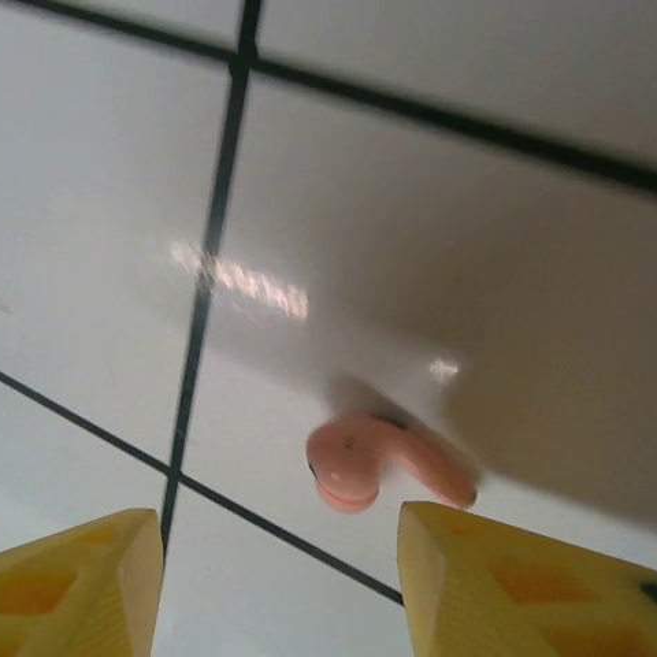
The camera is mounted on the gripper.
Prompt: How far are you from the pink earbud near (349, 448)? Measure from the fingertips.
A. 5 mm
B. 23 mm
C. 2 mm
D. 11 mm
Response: B. 23 mm

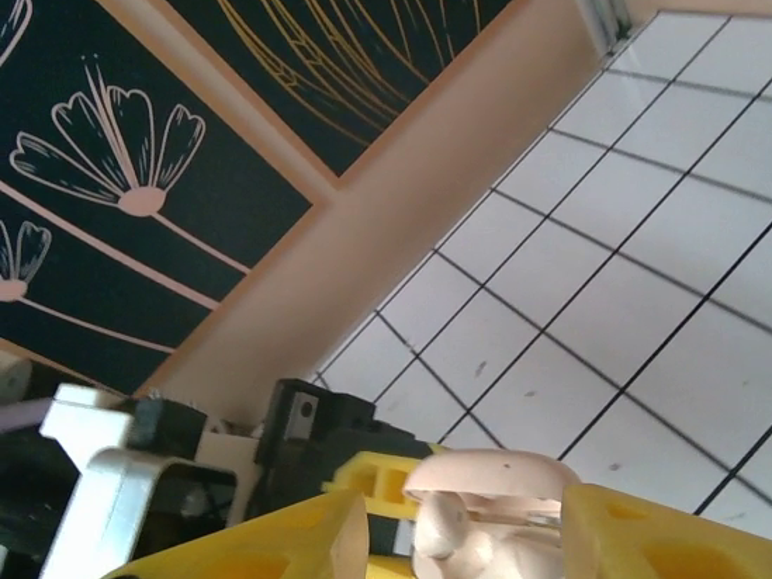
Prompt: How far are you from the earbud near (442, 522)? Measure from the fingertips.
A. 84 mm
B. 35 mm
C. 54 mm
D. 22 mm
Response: C. 54 mm

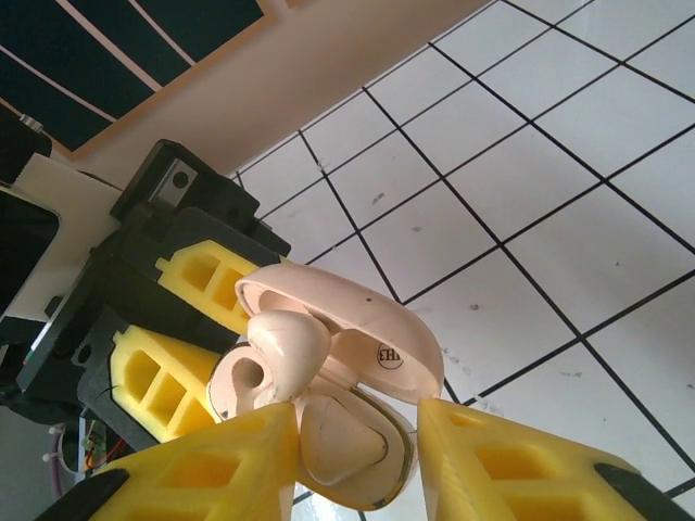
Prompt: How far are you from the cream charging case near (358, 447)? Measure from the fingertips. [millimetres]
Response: 6 mm.

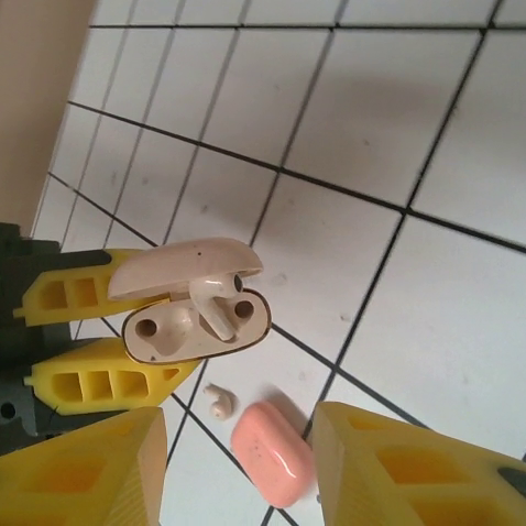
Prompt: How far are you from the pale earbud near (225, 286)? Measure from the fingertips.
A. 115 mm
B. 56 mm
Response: B. 56 mm

